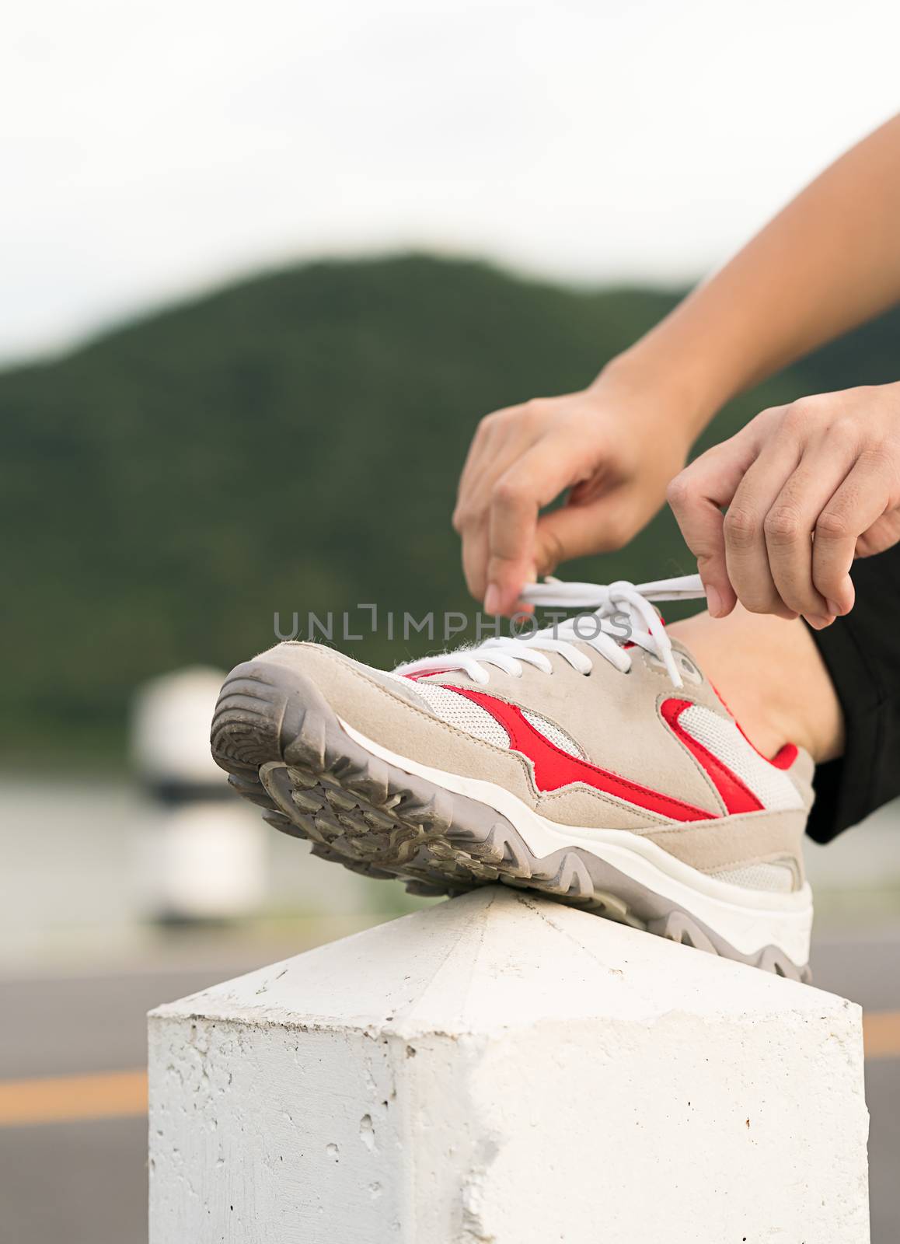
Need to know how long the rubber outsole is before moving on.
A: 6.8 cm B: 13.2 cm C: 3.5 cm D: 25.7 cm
D

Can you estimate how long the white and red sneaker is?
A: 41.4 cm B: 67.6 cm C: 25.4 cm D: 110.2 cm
C

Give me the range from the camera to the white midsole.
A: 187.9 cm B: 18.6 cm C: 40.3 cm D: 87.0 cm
D

